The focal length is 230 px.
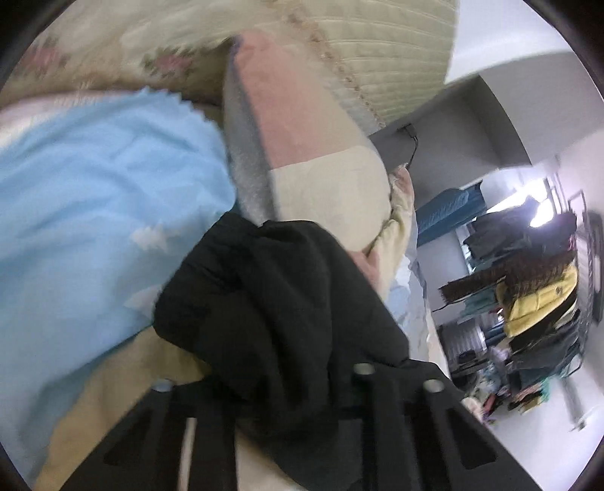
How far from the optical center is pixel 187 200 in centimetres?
14.1

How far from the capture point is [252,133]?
16.5 centimetres

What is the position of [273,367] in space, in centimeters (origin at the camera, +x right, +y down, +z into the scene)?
(-1.0, 3.9, 8.2)

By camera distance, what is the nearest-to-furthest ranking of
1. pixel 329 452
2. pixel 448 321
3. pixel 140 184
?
1. pixel 329 452
2. pixel 140 184
3. pixel 448 321

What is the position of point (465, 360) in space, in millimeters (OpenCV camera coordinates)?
(1499, 867, 1568)

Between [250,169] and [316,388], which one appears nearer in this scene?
[316,388]

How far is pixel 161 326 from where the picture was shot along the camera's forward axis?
0.308ft

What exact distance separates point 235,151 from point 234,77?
7.5 cm

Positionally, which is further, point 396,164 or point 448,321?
point 448,321

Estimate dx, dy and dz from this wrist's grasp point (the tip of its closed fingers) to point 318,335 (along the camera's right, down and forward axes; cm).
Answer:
(0.8, -0.5, -3.8)

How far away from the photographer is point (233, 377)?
0.08 meters

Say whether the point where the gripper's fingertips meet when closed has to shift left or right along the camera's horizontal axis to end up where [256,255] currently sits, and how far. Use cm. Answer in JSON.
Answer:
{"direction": "left", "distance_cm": 2.0}

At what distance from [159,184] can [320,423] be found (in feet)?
0.53

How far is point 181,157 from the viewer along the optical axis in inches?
5.68

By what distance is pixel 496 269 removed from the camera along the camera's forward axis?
1.08 meters

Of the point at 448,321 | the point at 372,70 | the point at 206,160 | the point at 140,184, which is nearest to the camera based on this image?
the point at 140,184

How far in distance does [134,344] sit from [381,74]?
57.1 cm

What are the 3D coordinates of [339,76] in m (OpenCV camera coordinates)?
(0.073, -0.339, 0.314)

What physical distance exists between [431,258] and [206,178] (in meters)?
2.27

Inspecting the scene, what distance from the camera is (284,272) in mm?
107

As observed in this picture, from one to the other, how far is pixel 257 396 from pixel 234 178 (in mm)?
161

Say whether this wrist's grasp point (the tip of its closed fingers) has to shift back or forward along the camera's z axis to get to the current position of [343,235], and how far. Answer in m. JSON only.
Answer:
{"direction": "forward", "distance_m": 0.078}

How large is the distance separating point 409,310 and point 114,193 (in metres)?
0.56

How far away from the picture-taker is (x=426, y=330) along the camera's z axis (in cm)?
59.3

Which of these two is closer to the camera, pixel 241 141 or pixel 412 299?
pixel 241 141

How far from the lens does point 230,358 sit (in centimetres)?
8.2

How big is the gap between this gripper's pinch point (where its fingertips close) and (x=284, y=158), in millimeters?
129
